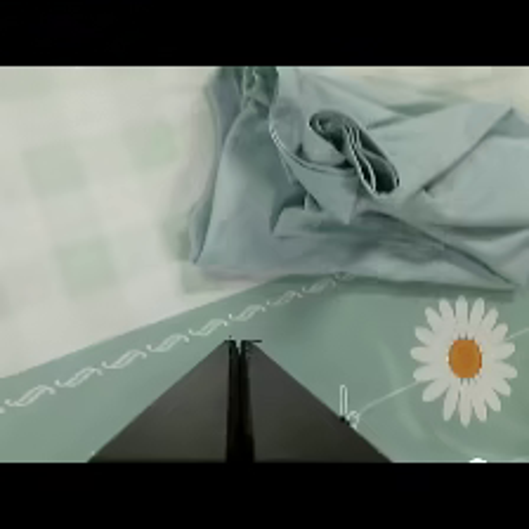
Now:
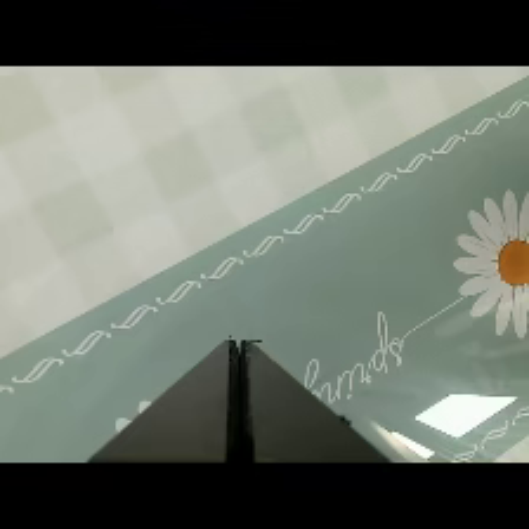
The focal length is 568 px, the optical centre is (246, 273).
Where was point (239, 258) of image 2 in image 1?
[224, 320]
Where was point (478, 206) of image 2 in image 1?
[434, 305]
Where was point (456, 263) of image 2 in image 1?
[412, 351]
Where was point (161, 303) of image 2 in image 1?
[151, 350]
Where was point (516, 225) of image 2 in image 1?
[465, 324]
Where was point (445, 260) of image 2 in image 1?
[402, 347]
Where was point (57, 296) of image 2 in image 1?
[60, 331]
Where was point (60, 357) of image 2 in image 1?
[52, 387]
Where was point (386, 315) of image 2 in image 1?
[347, 388]
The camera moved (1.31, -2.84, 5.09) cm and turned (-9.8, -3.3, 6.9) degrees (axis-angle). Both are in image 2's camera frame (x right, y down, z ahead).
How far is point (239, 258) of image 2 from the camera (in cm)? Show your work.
Same point in image 1: (224, 320)
Lens distortion: small
Corrected for the turn = (224, 320) rotated by (9.8, 3.3, -6.9) degrees = (257, 223)
Disparity in y = 223 − 258 = -35 px
Pixels from centre = 223 − 273 = -50 px
Depth = (focal length × move down − pixels from centre × move ahead) ÷ disparity = (568 × (-2.84) − (-50) × 5.09) ÷ (-35) = (-1613.12 − (-254.5)) ÷ (-35) = -1358.62 ÷ (-35) = 38.8 cm
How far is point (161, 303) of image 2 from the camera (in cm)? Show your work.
Same point in image 1: (151, 350)
Lens distortion: small
Corrected for the turn = (151, 350) rotated by (9.8, 3.3, -6.9) degrees = (189, 261)
Disparity in y = 261 − 303 = -42 px
Pixels from centre = 261 − 273 = -12 px
Depth = (focal length × move down − pixels from centre × move ahead) ÷ disparity = (568 × (-2.84) − (-12) × 5.09) ÷ (-42) = (-1613.12 − (-61.08)) ÷ (-42) = -1552.04 ÷ (-42) = 37.0 cm
